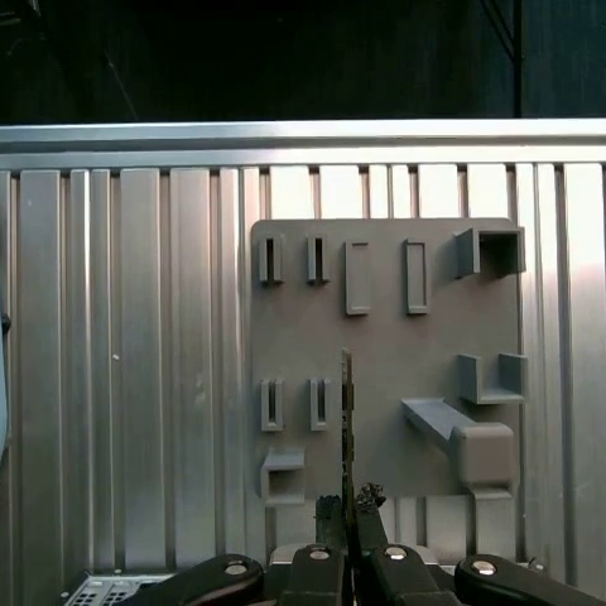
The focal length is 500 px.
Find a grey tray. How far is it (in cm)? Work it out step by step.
Location: (379, 340)
Edges: (386, 220), (389, 494)
Size in the image = √((389 − 386)² + (494 − 220)²) = 274 px
Real size ≈ 21.3 cm
Depth = focal length × real size ÷ size in the image = 500 × 21.3 ÷ 274 = 38.9 cm
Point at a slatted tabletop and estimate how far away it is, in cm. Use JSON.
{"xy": [139, 380], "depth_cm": 39.0}
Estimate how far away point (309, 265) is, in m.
0.368
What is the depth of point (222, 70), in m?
1.220
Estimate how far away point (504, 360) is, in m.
0.379
